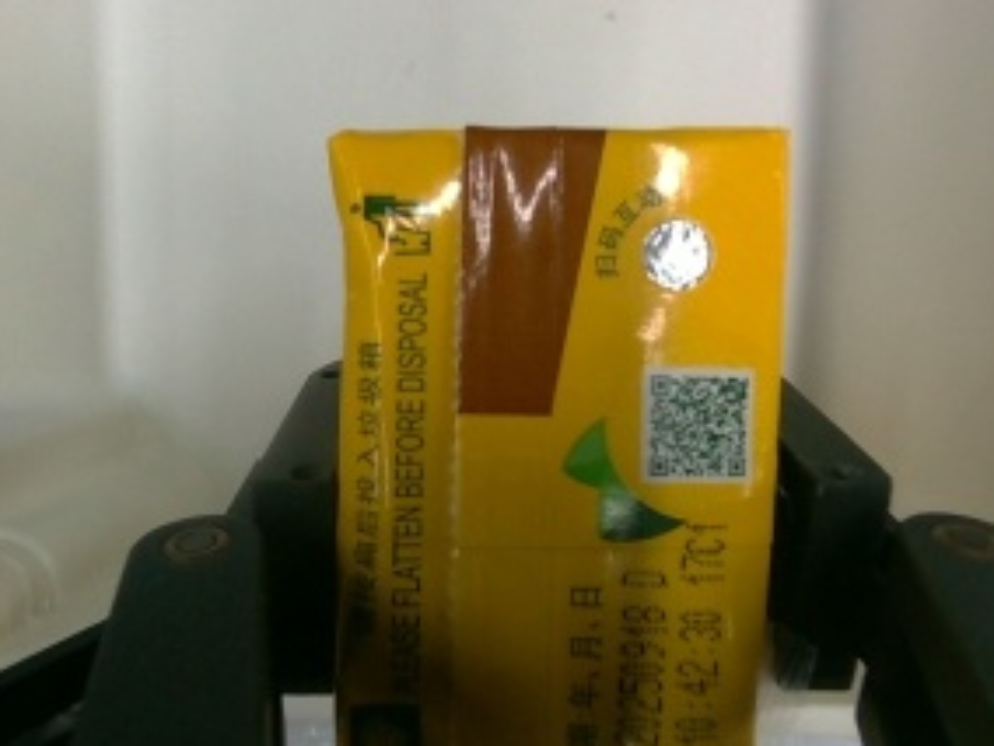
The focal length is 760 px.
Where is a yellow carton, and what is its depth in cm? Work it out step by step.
Location: (565, 253)
Opposite edges: (341, 471), (771, 471)
Size in pixels = 771 - 341 = 430 px
Real size ≈ 4.1 cm
Depth = focal length × real size / size in pixels = 760 × 4.1 / 430 = 7.2 cm
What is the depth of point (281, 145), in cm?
18.5
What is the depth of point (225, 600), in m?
0.06
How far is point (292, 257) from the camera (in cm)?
18.6
